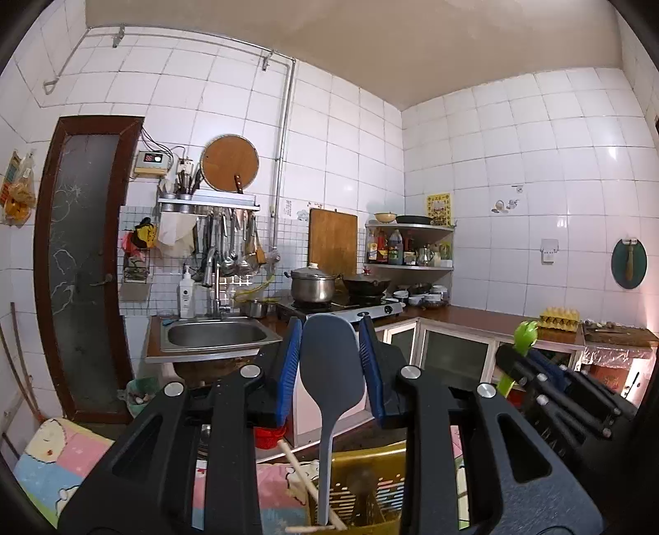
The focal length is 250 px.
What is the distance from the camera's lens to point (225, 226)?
1341 millimetres

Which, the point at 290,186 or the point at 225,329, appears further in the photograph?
the point at 290,186

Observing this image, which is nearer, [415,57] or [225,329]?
[225,329]

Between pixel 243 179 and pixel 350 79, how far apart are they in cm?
144.0

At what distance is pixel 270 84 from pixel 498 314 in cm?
238.5

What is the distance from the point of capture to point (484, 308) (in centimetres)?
172.8

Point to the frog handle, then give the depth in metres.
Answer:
[525,333], 0.133 metres

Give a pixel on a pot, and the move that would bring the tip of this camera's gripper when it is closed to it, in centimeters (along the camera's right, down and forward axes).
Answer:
(312, 284), offset (-8.7, 8.3, 119.0)

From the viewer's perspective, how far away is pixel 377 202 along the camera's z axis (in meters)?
2.174

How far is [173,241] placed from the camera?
1079mm

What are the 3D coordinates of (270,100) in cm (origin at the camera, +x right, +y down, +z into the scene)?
(-41.6, -114.5, 150.9)

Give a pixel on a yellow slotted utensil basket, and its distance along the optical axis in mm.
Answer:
(370, 473), 211 mm

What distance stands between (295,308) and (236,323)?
1.060 ft

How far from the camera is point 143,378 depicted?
1023mm

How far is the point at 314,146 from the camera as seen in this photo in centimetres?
175.3

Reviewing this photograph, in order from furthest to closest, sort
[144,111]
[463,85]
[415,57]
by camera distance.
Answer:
1. [463,85]
2. [415,57]
3. [144,111]

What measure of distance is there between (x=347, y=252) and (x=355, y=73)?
159.9cm

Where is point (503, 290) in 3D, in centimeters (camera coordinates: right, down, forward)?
(132.9, 21.4, 160.6)

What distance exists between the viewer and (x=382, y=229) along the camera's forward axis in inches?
81.53

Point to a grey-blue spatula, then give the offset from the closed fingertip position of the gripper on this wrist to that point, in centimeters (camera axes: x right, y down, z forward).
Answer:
[332,371], offset (0.2, 1.4, -2.5)

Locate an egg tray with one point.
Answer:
[557, 319]

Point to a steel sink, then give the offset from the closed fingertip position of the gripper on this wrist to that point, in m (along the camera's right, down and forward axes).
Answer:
(213, 333), offset (-0.537, 0.296, 0.940)

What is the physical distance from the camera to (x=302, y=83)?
1.650 m
